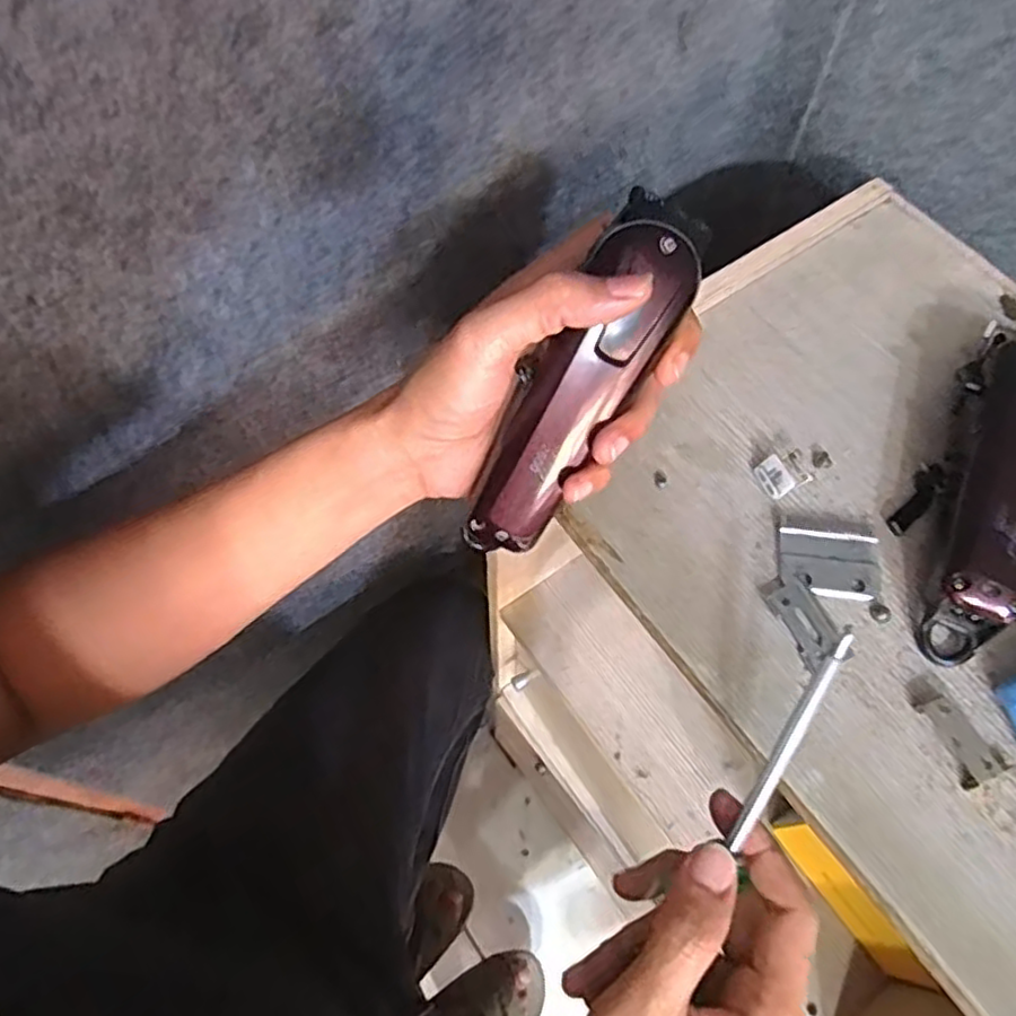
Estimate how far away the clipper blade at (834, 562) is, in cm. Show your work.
Edge pixels: (777, 561), (879, 561)
Physical size ≈ 4.8 cm
Size in pixels = 879 - 777 = 102 px
Focal length ≈ 750 px
Depth = focal length · physical size / size in pixels = 750 · 4.8 / 102 = 35.3 cm
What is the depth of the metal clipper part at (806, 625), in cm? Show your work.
Edge pixels: (773, 579), (828, 656)
Physical size ≈ 4.3 cm
Size in pixels = √((828 - 773)² + (656 - 579)²) = 95 px
Depth = focal length · physical size / size in pixels = 750 · 4.3 / 95 = 33.9 cm
